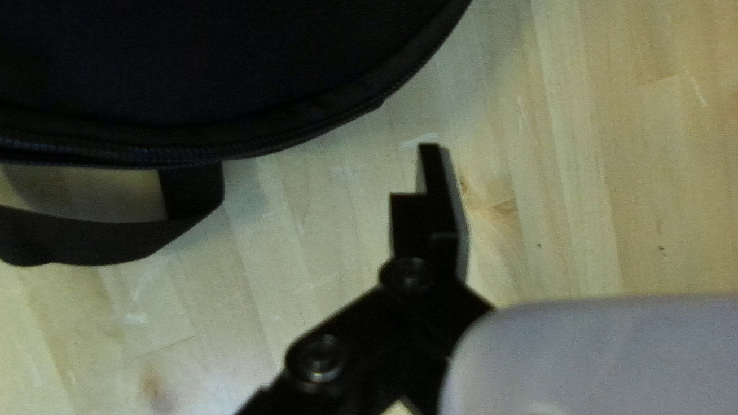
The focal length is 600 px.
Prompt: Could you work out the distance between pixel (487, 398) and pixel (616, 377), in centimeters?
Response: 1.5

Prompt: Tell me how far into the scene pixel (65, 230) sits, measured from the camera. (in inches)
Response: 9.0

